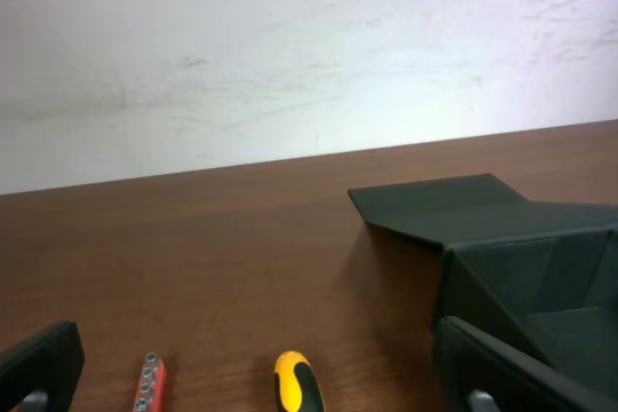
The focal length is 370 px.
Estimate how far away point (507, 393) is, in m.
0.069
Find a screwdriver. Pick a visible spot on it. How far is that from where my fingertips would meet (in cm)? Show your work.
Where the fingertips would meet: pixel (256, 338), depth ≈ 9.5 cm
Screwdriver: pixel (295, 382), depth ≈ 24.0 cm
Ahead = object depth - fingertip depth = 24.0 - 9.5 = 14.5 cm
Right of the fingertips ≈ 2.4 cm
Down from the fingertips ≈ 8.0 cm
Total distance = √(ahead² + right² + down²) = √(14.5² + 2.4² + 8.0²) = 16.7 cm
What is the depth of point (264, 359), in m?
0.294
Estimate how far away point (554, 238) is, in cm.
26.6
